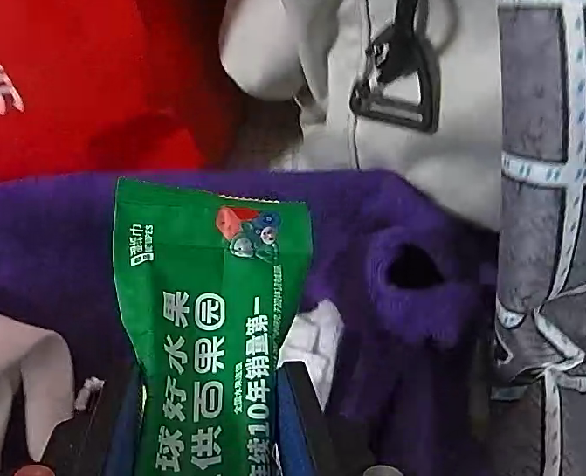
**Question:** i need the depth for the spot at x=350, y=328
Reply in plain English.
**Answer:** Relative to the camera, the spot at x=350, y=328 sits at a depth of 18.2 centimeters.

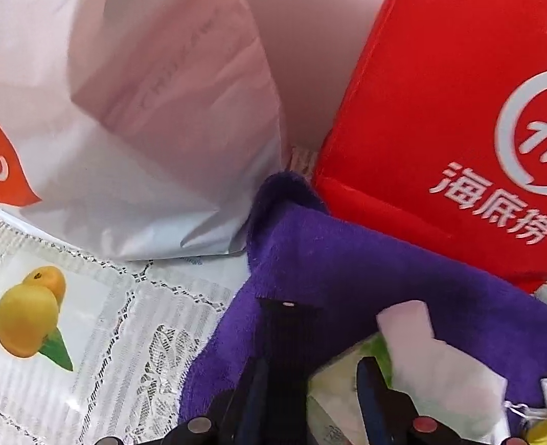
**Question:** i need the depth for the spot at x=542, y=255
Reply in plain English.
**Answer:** Relative to the camera, the spot at x=542, y=255 sits at a depth of 17.1 centimeters.

